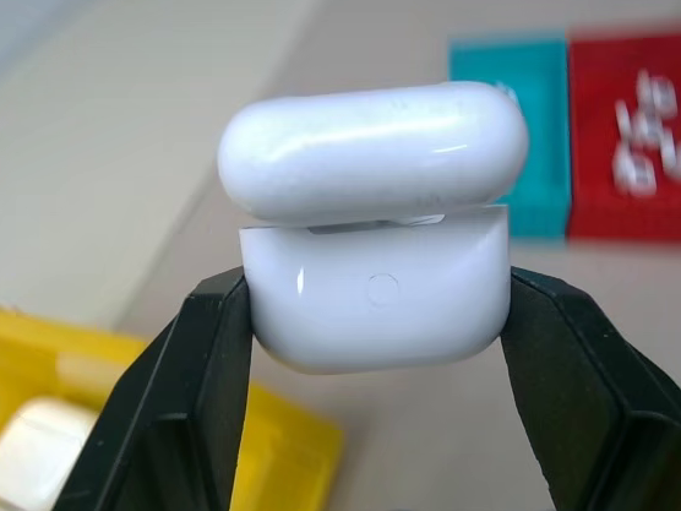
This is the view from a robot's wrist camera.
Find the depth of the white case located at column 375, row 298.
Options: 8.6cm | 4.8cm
8.6cm

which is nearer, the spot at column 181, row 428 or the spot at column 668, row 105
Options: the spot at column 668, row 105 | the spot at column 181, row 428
the spot at column 181, row 428

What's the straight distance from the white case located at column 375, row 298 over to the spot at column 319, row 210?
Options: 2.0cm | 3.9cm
2.0cm

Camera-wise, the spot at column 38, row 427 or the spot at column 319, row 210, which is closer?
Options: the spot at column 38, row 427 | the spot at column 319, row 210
the spot at column 319, row 210

